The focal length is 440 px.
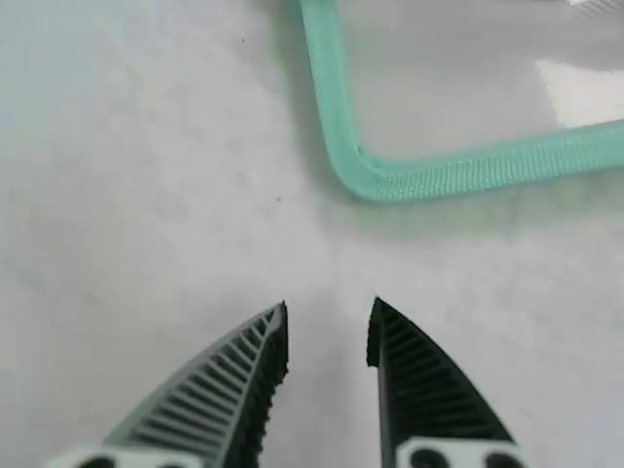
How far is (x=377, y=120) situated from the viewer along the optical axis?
187 mm

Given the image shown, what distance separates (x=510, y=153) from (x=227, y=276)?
12.6cm

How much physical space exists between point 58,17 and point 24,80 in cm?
3.3

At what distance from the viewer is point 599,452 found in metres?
0.16

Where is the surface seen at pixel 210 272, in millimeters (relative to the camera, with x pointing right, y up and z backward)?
(-44, -15, -187)

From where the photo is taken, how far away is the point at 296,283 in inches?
7.19

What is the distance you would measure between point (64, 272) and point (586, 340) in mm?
217

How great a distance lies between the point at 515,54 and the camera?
181 millimetres

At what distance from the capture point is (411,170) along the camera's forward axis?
0.18 meters

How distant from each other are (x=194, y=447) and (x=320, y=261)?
0.11 metres

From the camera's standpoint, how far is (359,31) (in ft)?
0.63

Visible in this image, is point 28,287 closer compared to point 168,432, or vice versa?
point 168,432

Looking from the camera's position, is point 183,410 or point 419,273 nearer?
point 183,410

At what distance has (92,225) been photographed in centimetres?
19.6

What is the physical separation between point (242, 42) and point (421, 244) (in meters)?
0.12

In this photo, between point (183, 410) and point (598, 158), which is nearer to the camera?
point (183, 410)

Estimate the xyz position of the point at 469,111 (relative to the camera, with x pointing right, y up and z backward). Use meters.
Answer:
(0.064, 0.051, -0.182)

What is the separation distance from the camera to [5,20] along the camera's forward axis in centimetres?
20.8

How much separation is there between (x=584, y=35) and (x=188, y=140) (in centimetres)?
17.0

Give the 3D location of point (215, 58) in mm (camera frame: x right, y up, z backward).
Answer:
(-43, 79, -195)

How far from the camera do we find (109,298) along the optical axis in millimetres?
191
